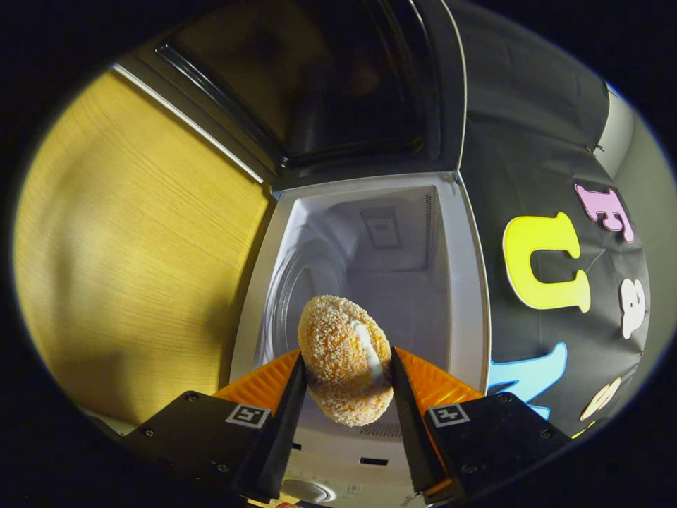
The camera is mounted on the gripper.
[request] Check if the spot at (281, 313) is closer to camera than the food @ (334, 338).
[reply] No.
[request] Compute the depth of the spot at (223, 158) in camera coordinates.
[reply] I'd estimate 20.1 centimetres.
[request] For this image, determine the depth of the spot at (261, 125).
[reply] Maybe 17.6 centimetres.
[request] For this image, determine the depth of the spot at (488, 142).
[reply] 53.8 centimetres from the camera.
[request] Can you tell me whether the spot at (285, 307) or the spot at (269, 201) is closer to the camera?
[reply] The spot at (285, 307) is the nearer one.
